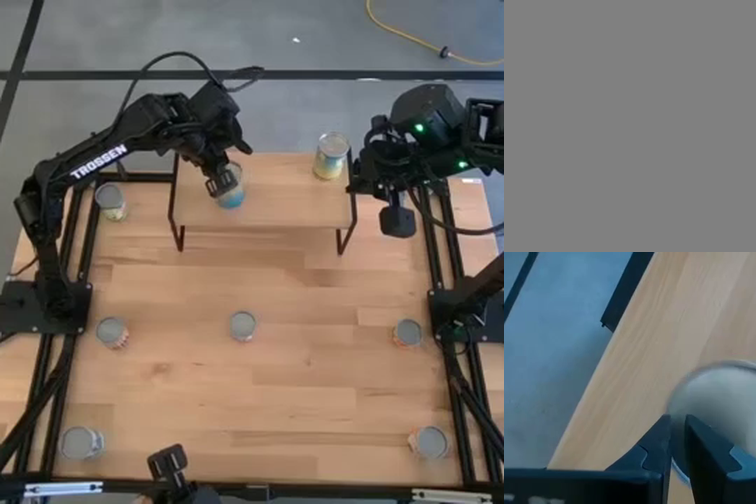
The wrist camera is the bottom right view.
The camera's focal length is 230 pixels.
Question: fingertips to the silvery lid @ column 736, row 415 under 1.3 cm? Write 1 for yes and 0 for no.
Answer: 0

